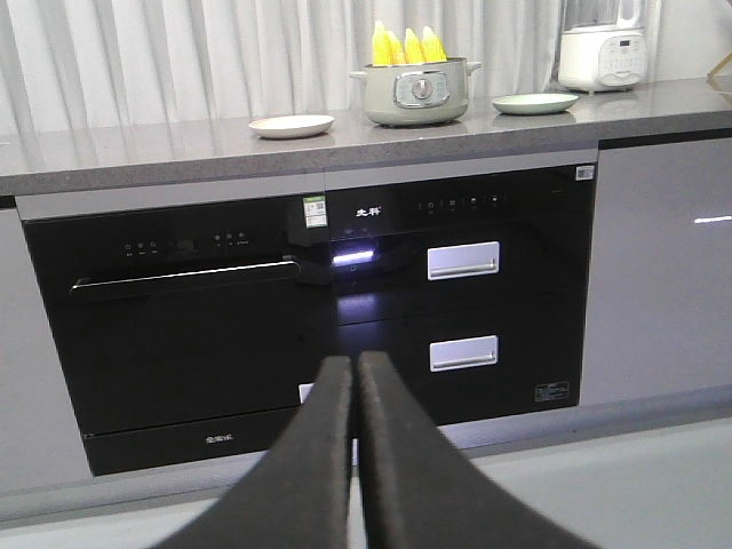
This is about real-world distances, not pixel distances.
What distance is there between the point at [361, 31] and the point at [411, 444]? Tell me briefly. About 1.71 m apart.
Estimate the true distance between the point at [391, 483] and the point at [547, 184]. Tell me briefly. Around 1.23 m, point to point.
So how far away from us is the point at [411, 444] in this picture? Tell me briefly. Around 0.08 m.
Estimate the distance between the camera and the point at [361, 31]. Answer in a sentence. The point at [361, 31] sits about 1.66 m away.
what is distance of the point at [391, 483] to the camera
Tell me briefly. 0.07 m from the camera.
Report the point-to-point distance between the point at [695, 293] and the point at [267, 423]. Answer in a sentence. I get 1.06 m.
